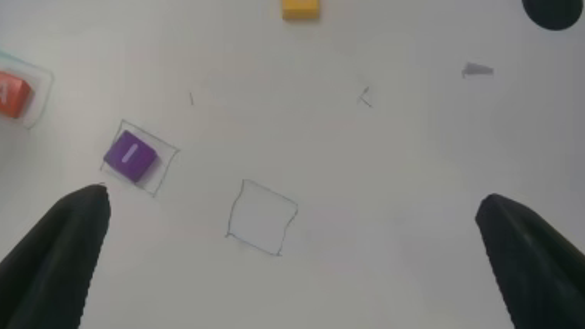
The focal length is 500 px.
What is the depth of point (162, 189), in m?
0.407
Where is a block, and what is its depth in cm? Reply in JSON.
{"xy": [2, 93], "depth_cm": 38.9}
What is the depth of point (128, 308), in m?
0.395
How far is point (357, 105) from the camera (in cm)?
43.0
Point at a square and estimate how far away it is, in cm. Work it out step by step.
Position in the image: (131, 155)
Endpoints: (113, 144), (147, 169)
Apparent size = √((147 - 113)² + (169 - 144)²) = 42 px
Real size ≈ 3.2 cm
Distance = focal length · real size / apparent size = 500 · 3.2 / 42 = 38.1 cm
